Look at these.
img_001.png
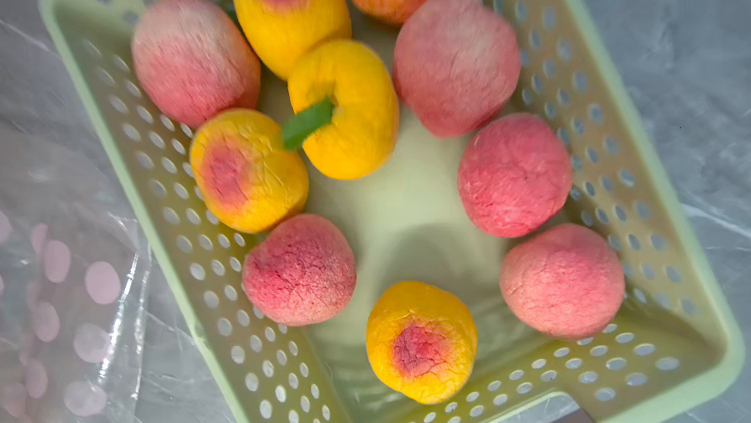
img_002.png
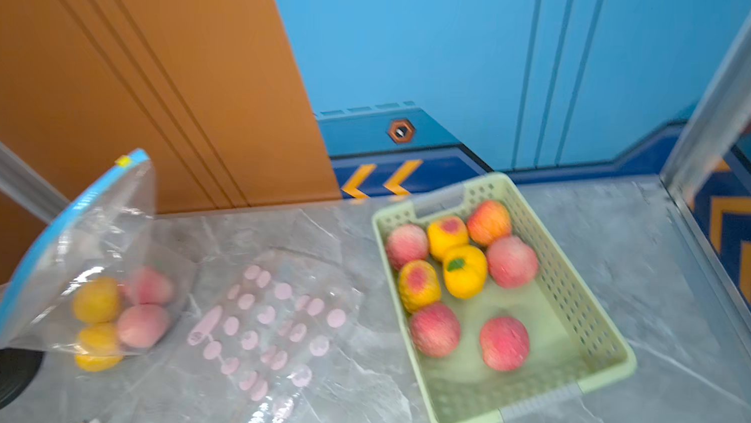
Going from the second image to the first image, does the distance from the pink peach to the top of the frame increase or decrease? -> decrease
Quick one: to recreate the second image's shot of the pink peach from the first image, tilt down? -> no
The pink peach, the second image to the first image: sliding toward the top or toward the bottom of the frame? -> toward the top
